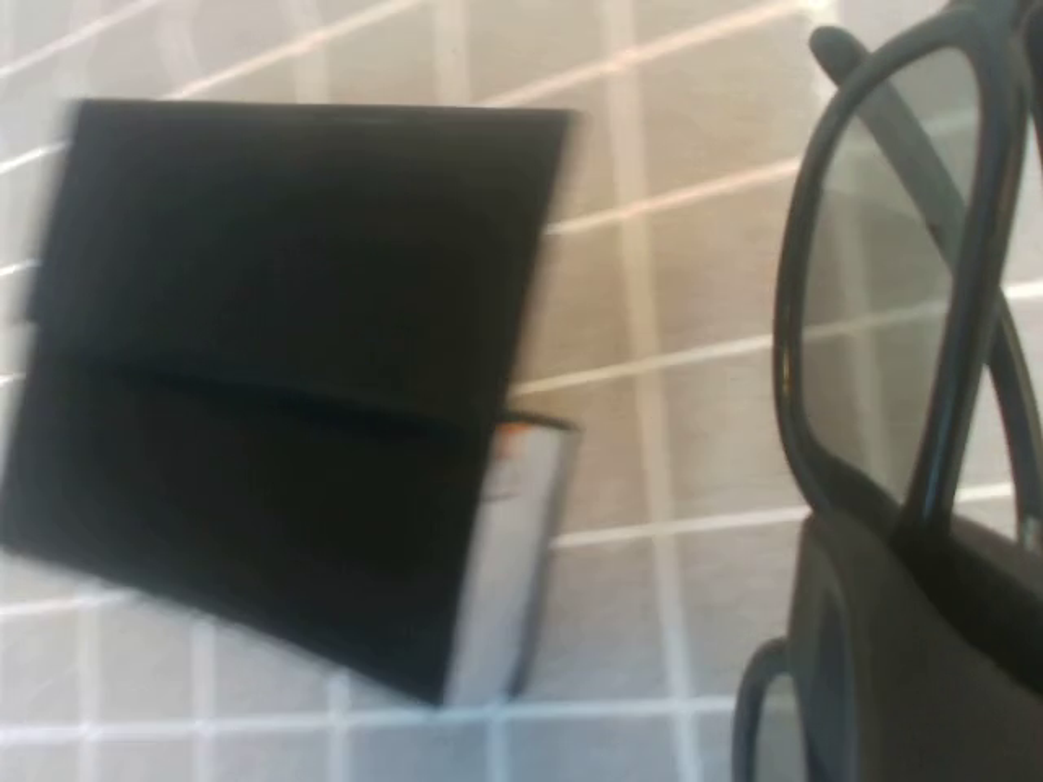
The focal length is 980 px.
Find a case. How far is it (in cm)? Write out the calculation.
Pixel: (279, 375)
Edges: (212, 613), (322, 107)
Span in the image = sqrt((322 - 212)^2 + (613 - 107)^2) = 518 px
Real span ≈ 13.1 cm
Depth = focal length * real span / span in the image = 980 * 13.1 / 518 = 24.8 cm
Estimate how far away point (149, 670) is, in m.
0.300
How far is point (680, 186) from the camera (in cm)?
23.8
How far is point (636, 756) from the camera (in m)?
0.225
